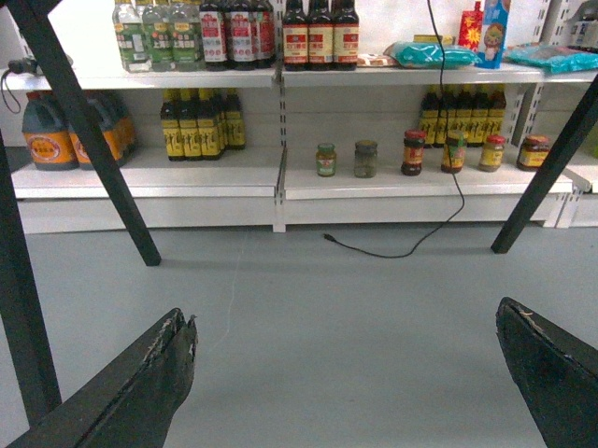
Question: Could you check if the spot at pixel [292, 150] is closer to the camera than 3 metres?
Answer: Yes

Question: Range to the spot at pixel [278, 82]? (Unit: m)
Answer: 1.089

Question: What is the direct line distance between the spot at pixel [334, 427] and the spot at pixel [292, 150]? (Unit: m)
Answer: 1.034

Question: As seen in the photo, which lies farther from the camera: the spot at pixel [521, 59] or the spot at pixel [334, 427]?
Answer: spot at pixel [521, 59]

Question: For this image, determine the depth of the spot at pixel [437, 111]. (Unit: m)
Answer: 1.361

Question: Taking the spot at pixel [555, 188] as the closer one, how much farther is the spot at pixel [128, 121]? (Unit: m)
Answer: 0.207

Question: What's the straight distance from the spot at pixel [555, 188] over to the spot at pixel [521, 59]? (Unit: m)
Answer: 0.405

